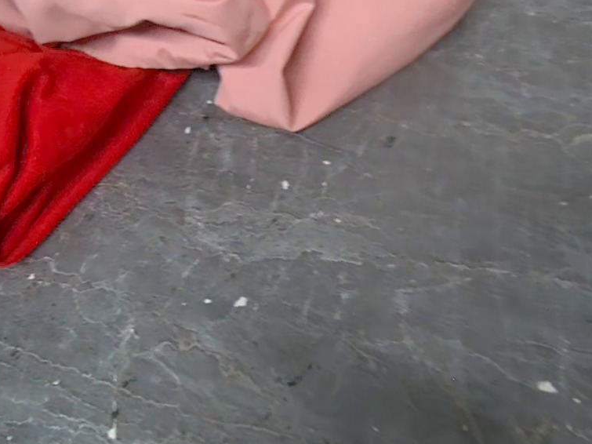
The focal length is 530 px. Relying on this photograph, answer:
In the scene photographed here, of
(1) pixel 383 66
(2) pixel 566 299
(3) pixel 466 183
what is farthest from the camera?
(1) pixel 383 66

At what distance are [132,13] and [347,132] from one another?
130 mm

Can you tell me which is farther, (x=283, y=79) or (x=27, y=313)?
(x=283, y=79)

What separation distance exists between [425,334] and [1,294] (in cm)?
21.0

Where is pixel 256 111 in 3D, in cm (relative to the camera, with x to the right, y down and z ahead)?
(-2.5, -6.0, 30.5)

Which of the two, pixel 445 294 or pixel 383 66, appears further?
pixel 383 66

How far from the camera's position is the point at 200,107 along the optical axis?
326 millimetres

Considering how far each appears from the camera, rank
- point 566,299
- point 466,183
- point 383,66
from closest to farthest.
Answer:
point 566,299
point 466,183
point 383,66

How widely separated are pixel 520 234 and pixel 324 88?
129 mm

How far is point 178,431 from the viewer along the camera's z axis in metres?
0.223

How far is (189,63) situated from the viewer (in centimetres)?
29.6

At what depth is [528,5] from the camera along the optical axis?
35.8cm

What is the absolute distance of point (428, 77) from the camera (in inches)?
12.96

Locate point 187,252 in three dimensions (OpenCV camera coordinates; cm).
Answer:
(-5.7, 1.5, 27.0)

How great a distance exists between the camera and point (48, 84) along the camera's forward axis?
0.871 ft

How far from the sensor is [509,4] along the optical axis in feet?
1.180

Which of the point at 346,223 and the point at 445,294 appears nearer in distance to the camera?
the point at 445,294

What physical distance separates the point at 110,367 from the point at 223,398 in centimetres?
5.6

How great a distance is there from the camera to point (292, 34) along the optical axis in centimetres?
28.8

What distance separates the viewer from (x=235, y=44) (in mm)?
272

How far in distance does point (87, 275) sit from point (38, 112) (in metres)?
0.081

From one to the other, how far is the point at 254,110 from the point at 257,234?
74mm

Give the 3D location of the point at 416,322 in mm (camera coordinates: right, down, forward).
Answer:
(54, 44, 243)
